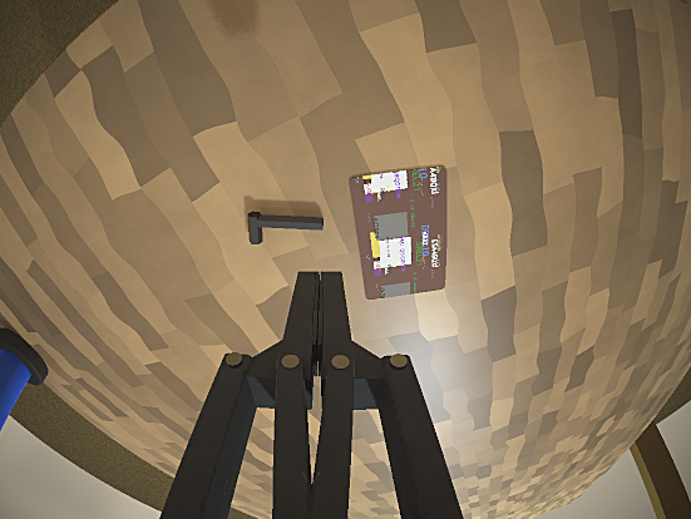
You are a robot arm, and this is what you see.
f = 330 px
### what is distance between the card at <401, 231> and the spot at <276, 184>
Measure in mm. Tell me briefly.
My estimate is 76 millimeters.

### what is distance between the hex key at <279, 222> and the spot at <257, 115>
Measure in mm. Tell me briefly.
My estimate is 59 millimeters.

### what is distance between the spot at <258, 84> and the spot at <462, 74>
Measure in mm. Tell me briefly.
My estimate is 101 millimeters.

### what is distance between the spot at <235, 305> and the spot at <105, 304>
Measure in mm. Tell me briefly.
My estimate is 118 millimeters.

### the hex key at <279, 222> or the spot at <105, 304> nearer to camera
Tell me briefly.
The closer one is the hex key at <279, 222>.

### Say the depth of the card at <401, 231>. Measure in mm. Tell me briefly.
About 192 millimeters from the camera.

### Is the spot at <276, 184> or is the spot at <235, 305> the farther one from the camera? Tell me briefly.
Farther: the spot at <235, 305>

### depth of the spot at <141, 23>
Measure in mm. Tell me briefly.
About 117 millimeters from the camera.

